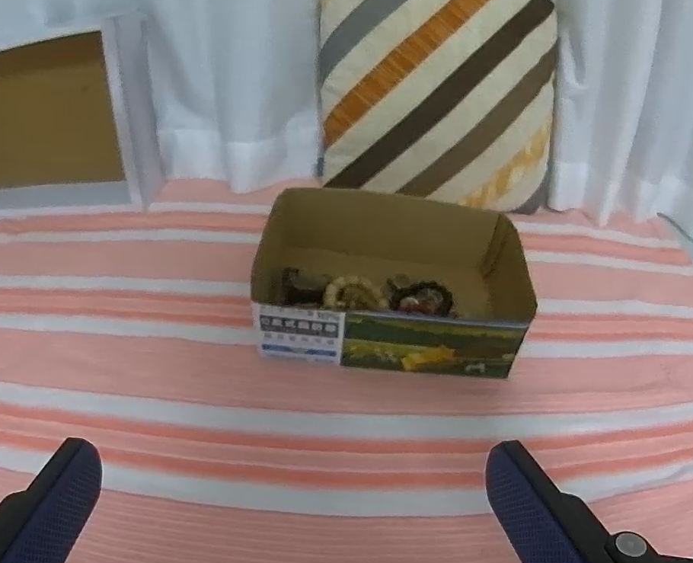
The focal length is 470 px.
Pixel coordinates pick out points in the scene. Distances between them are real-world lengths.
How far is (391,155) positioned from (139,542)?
1.980ft

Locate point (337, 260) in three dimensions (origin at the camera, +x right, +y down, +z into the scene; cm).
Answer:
(-1.1, -2.8, 61.7)

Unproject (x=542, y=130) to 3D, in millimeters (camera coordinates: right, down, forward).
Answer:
(326, -248, 699)

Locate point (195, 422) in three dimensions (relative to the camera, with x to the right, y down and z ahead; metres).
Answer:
(-0.141, 0.132, 0.412)

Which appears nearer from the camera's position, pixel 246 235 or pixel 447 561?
pixel 447 561

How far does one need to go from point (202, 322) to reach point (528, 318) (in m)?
0.35

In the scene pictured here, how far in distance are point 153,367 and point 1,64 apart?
61.7 centimetres

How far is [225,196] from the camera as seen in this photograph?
0.74 metres

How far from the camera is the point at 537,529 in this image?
79 mm

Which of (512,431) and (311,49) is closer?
(512,431)

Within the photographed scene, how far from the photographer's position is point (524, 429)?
437mm

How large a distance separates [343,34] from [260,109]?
0.17m

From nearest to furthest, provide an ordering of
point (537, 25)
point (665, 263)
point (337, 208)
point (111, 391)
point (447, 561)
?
1. point (447, 561)
2. point (111, 391)
3. point (337, 208)
4. point (537, 25)
5. point (665, 263)

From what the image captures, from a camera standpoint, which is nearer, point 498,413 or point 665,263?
point 498,413

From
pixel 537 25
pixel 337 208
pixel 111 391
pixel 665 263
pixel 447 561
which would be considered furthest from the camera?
pixel 665 263

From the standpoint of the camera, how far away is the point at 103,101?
65.0 centimetres

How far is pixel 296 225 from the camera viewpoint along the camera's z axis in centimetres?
60.2

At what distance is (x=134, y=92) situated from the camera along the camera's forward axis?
0.60m

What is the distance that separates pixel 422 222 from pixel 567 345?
24.1 cm

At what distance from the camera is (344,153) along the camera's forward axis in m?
0.71

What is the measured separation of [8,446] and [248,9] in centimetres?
63.4

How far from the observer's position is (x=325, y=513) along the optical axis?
0.35 m

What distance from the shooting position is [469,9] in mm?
611
